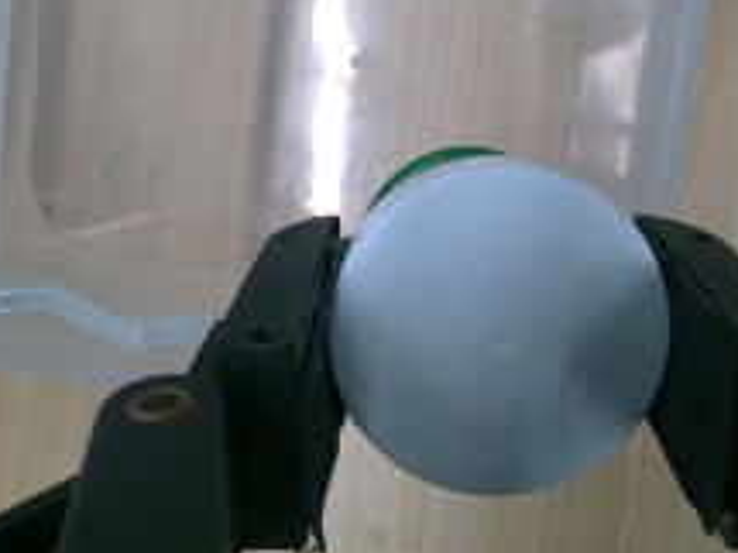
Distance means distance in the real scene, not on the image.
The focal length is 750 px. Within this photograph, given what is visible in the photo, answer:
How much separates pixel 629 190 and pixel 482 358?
0.538ft

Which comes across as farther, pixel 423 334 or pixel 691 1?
pixel 691 1

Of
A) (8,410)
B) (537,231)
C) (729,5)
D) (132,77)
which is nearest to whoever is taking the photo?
(537,231)

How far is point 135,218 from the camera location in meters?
0.251

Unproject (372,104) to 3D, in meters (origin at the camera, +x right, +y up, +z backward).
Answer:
(0.001, 0.055, -0.237)

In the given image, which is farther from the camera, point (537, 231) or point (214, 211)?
point (214, 211)

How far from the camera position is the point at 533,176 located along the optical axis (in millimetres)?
84

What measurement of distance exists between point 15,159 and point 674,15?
8.60 inches

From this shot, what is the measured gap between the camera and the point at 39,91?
248 mm

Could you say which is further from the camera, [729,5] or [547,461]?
[729,5]

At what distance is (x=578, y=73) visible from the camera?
0.747 ft

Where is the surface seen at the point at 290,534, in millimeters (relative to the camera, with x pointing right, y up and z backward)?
(-8, -27, -81)

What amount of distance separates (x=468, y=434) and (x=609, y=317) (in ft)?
0.070

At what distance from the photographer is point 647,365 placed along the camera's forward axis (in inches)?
3.44

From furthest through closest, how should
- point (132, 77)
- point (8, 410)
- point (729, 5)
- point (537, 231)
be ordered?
point (8, 410)
point (132, 77)
point (729, 5)
point (537, 231)

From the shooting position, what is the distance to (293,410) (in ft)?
0.248

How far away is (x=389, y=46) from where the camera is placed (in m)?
0.233

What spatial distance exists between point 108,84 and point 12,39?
0.035 meters

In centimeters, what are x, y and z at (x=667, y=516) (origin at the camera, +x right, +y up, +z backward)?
(10.0, -8.0, -24.7)

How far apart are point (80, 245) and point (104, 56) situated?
0.063m

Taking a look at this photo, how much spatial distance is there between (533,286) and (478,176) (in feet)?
0.047

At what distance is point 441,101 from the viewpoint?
0.234m

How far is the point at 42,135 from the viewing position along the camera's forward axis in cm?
25.0
